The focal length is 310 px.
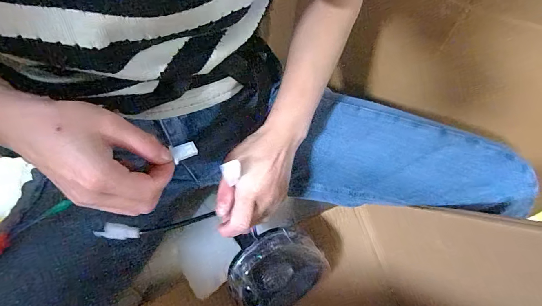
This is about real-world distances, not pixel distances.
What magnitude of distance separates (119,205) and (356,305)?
1.387 ft

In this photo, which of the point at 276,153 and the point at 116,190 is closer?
the point at 116,190

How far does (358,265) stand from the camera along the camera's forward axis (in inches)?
19.15

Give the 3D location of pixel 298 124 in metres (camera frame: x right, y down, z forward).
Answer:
(0.028, -0.030, 0.317)

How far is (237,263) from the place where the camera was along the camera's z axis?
1.204 feet

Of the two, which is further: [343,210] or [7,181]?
[7,181]

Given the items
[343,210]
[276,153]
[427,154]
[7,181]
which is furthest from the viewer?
[7,181]

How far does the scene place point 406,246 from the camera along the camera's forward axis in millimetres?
430

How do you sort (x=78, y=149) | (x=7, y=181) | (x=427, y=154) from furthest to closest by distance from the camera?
(x=7, y=181) > (x=427, y=154) > (x=78, y=149)

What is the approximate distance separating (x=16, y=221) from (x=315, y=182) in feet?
1.07

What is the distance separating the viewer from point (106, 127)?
206 mm

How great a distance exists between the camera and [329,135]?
1.231 ft

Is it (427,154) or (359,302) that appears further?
(359,302)

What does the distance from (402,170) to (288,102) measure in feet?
0.51

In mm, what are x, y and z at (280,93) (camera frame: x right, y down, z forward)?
(10, -61, 320)

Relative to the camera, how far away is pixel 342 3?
0.29 m

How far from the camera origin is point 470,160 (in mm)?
336

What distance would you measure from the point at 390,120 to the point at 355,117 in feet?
0.13

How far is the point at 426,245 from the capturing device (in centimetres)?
40.7

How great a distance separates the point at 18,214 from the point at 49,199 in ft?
0.10

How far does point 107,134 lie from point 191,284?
0.26 metres

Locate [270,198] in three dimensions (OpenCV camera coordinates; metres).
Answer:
(0.000, 0.045, 0.305)

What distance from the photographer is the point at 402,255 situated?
44.1cm
